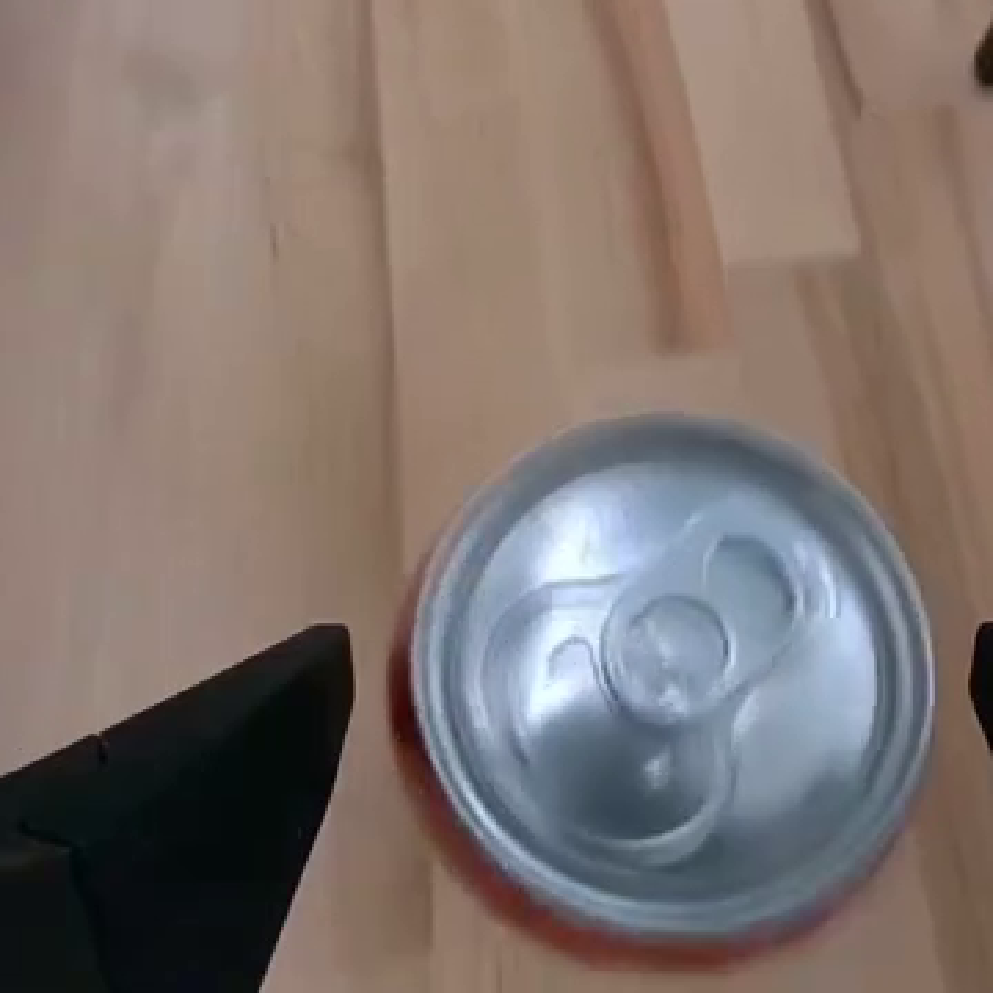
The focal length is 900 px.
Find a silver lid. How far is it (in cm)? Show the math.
Position in the image: (671, 652)
Opposite edges: (412, 678), (933, 678)
Apparent span = 933 − 412 = 521 px
Real span ≈ 5.3 cm
Depth = focal length × real span / apparent span = 900 × 5.3 / 521 = 9.2 cm
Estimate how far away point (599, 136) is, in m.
0.266
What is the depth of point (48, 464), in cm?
22.7
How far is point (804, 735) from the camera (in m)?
0.089
